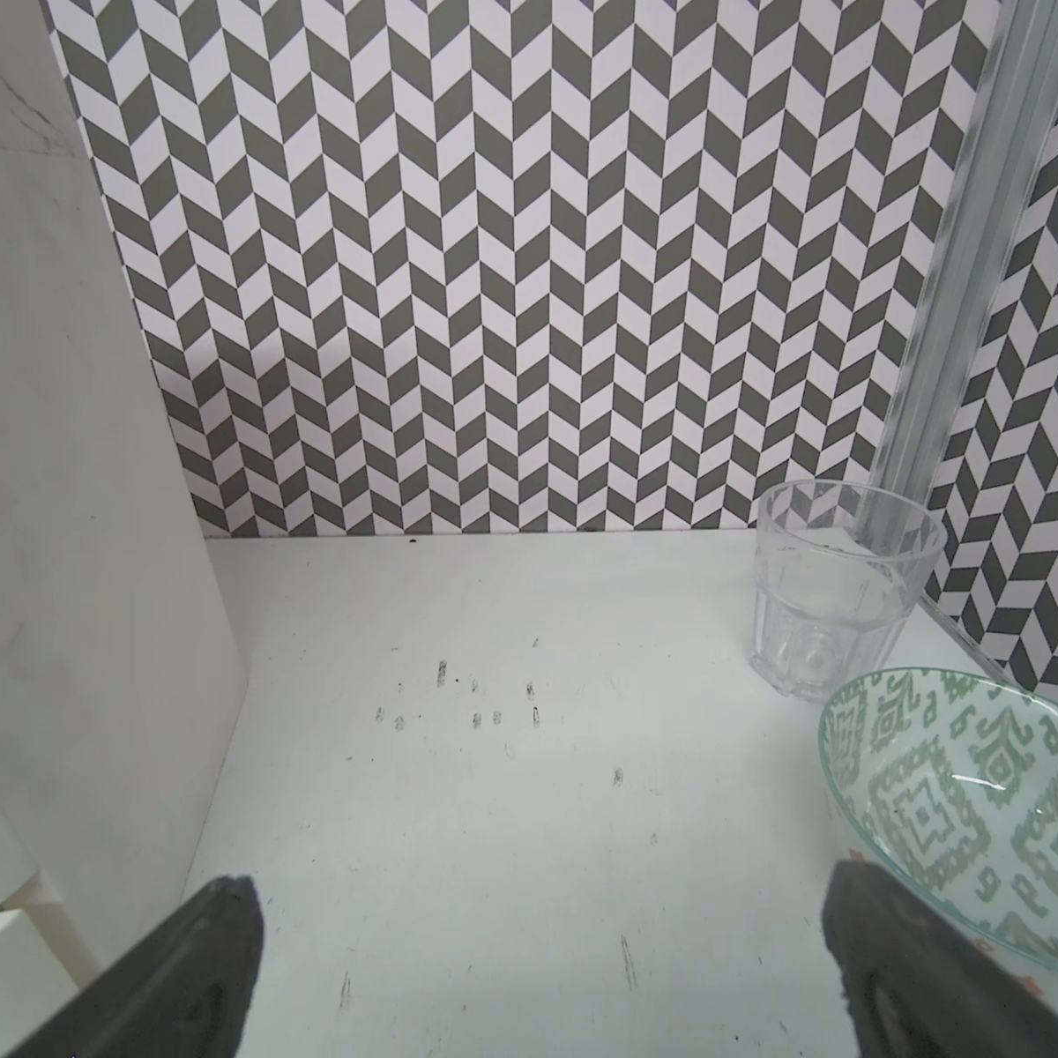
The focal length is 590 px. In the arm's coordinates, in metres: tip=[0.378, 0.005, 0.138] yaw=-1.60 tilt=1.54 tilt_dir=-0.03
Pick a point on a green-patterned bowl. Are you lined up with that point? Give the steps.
Green-patterned bowl: pixel (1034, 824)
Where the gripper would land if lowered vertically: below the image
Gap right in the image ~ 0.201 m
Gap up in the image ~ 0.093 m
Image right, in the arm's axes = (cos(yaw), sin(yaw)) = (cos(-1.60), sin(-1.60)) = (-0.029, -1.000)
Image up, in the arm's axes = (-sin(yaw), cos(yaw)) = (1.000, -0.029)
Move = gap right * image right + gap up * image up = 0.201 * (-0.029, -1.000) + 0.093 * (1.000, -0.029) = (0.087, -0.204) m
New position = tip + move = (0.378, 0.005) + (0.087, -0.204) = (0.465, -0.199) m
Distance to move = sqrt(0.087**2 + (-0.204)**2) = 0.222 m
Lined up (within 0.02 m)? 0.222 >= 0.02, so no
